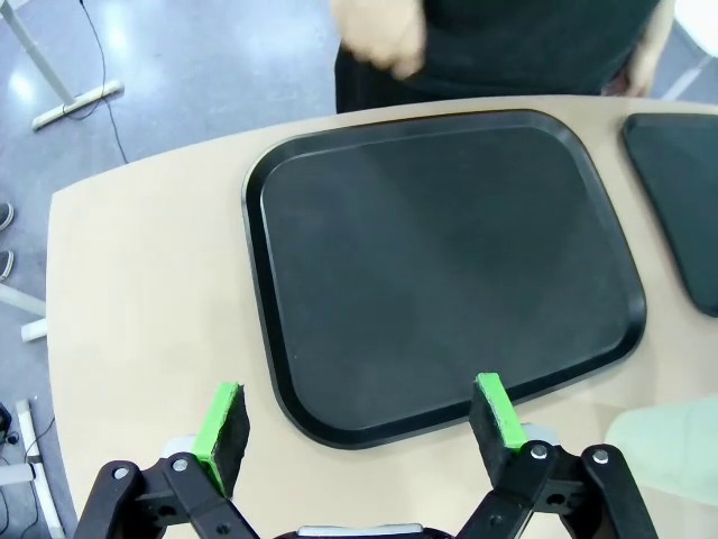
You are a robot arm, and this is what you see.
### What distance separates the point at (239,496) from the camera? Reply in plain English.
Along the camera's viewing axis, the point at (239,496) is 10.7 inches out.

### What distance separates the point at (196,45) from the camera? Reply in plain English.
Along the camera's viewing axis, the point at (196,45) is 60.8 inches out.

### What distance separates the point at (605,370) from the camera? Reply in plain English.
Along the camera's viewing axis, the point at (605,370) is 12.4 inches out.

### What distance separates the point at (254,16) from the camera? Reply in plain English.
Along the camera's viewing axis, the point at (254,16) is 63.5 inches out.

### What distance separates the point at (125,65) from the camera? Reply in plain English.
Along the camera's viewing axis, the point at (125,65) is 59.3 inches out.

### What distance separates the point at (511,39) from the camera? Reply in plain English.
Along the camera's viewing axis, the point at (511,39) is 13.6 inches out.

